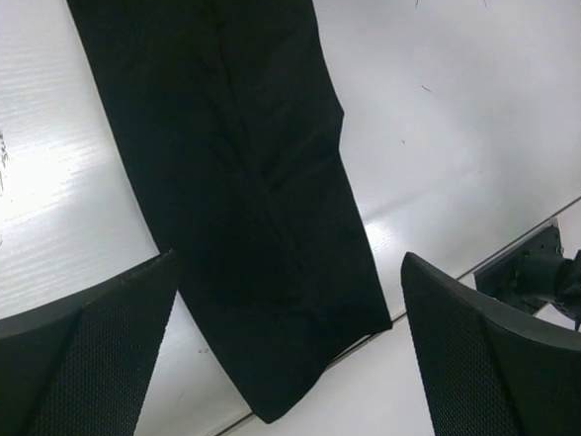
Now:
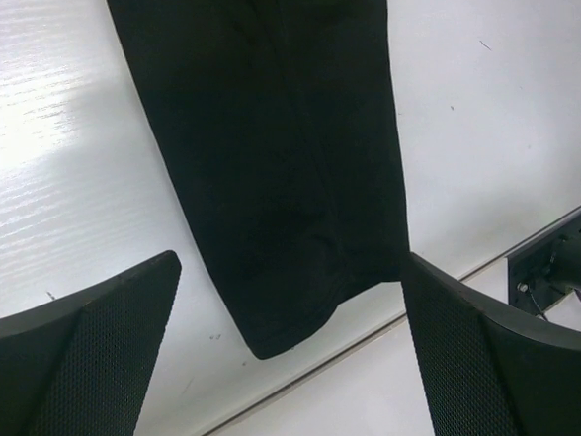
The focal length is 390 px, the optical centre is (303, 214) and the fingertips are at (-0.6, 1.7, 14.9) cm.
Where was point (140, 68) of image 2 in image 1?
[121, 125]
